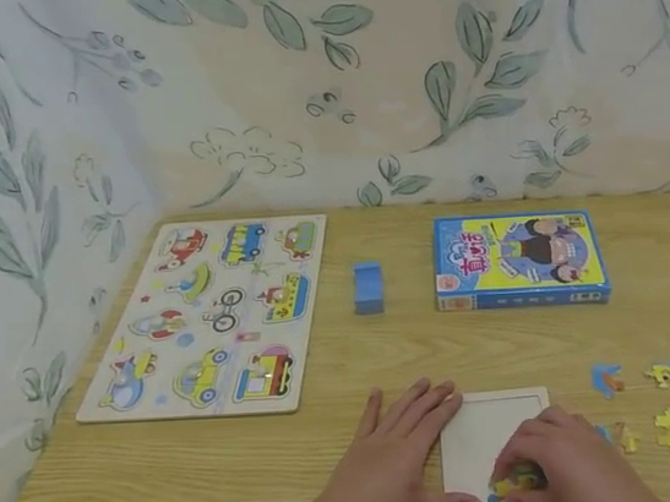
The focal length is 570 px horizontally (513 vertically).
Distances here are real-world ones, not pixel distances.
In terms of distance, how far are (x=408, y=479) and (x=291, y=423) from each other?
0.471ft

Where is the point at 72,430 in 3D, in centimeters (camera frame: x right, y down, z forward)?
(-25.3, 19.5, 63.9)

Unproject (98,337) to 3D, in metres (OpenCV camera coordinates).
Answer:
(-0.258, 0.105, 0.706)

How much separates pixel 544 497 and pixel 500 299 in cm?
23.6

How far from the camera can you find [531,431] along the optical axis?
478 mm

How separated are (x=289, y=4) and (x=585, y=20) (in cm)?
28.9

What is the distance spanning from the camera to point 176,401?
0.631 m

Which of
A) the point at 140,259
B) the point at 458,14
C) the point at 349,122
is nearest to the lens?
the point at 458,14

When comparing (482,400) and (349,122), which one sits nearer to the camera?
(482,400)

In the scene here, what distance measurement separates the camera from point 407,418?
0.543 m

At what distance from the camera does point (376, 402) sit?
583 millimetres

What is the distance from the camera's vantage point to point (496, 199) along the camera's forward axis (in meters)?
0.752

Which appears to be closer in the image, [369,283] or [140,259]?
[369,283]

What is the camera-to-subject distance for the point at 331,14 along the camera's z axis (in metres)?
0.552

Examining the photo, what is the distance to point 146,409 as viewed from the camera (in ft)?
2.079

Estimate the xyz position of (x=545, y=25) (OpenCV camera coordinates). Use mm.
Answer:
(201, -241, 516)

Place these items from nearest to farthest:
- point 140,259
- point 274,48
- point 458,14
point 458,14 < point 274,48 < point 140,259

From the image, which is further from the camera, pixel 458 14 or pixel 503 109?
pixel 503 109

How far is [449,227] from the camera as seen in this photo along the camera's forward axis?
69.4cm

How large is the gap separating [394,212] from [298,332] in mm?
228

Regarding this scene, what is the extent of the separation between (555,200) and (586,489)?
1.429 ft

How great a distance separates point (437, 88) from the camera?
60.1 cm

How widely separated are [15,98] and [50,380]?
297 millimetres
